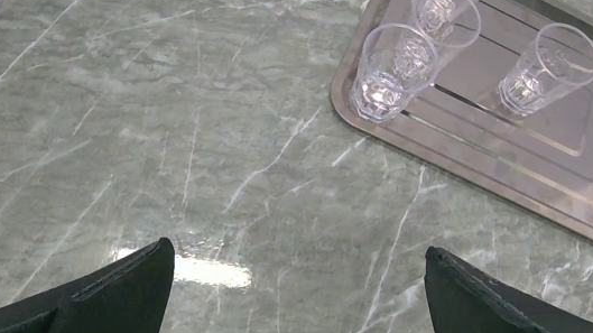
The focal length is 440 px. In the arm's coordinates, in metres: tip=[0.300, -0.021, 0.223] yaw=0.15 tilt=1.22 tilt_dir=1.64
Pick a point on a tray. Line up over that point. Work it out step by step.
Tray: at (582, 163)
Going straight down, the gripper lands at: (253, 310)
Offset right in the image ≈ 0.325 m
Offset up in the image ≈ 0.153 m
Image right, in the arm's axes = (cos(yaw), sin(yaw)) = (cos(0.15), sin(0.15)) = (0.989, 0.149)
Image up, in the arm's axes = (-sin(yaw), cos(yaw)) = (-0.149, 0.989)
Move = offset right * image right + offset up * image up = 0.325 * (0.989, 0.149) + 0.153 * (-0.149, 0.989) = (0.299, 0.200) m
Goal = tip + move = (0.300, -0.021) + (0.299, 0.200) = (0.599, 0.179) m
Length of the move = sqrt(0.299^2 + 0.200^2) = 0.360 m
Lined up before the move (within 0.02 m)? 0.360 >= 0.02, so no
